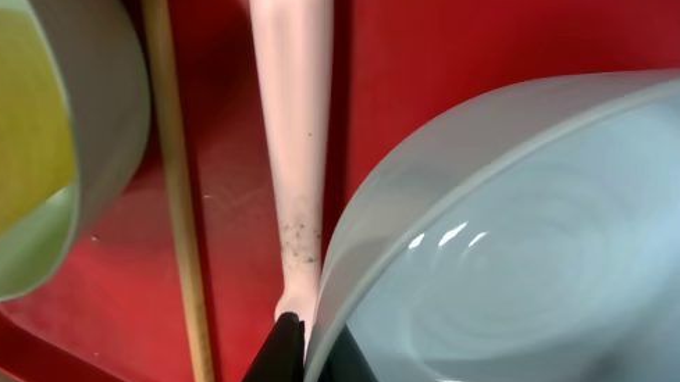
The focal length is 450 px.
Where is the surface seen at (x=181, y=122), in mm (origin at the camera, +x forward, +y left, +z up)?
(140, 51, 22)

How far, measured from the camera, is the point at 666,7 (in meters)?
0.101

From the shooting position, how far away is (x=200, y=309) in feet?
0.557

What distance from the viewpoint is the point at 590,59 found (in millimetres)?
108

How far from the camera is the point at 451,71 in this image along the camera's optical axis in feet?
0.382

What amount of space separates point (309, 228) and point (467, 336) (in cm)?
5.4

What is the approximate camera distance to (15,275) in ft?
0.425

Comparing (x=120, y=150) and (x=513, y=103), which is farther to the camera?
(x=120, y=150)

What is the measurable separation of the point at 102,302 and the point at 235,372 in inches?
2.52

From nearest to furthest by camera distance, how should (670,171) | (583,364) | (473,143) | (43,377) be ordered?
1. (473,143)
2. (670,171)
3. (583,364)
4. (43,377)

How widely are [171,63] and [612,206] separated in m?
0.123

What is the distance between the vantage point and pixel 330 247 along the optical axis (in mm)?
135

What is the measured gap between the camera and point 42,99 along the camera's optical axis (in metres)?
0.104

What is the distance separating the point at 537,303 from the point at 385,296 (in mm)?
40

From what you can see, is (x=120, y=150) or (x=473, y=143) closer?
(x=473, y=143)

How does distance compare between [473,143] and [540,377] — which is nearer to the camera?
[473,143]

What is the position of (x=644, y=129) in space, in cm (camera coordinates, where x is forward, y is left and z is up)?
(9.9, -6.5, 1.3)

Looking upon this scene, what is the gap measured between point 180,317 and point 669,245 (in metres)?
0.160

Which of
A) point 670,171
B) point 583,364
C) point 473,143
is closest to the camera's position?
point 473,143

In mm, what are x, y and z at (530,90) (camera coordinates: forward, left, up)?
(98, -41, 21)

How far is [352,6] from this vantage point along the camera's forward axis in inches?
4.52

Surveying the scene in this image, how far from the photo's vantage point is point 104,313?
18.8 centimetres

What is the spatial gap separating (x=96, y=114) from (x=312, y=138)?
0.179 feet
